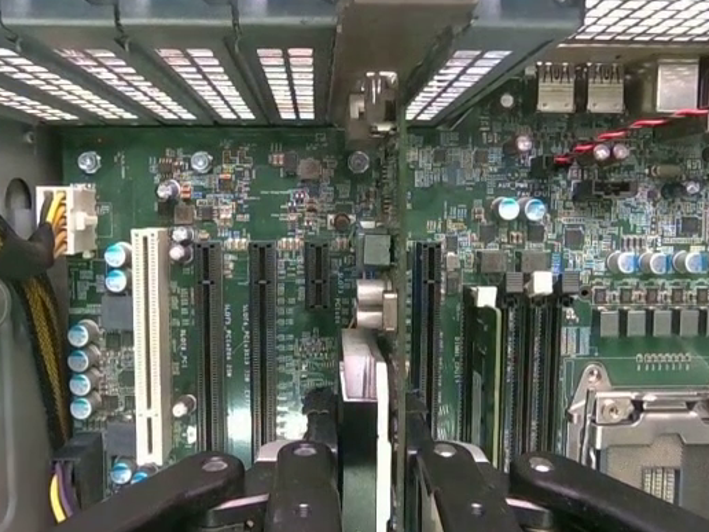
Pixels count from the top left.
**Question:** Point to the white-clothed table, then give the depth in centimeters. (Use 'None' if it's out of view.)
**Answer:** None

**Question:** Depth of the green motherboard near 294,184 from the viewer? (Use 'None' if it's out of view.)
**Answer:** 20.2 centimeters.

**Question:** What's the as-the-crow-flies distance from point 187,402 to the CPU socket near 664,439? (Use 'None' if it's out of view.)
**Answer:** 18.5 centimeters.

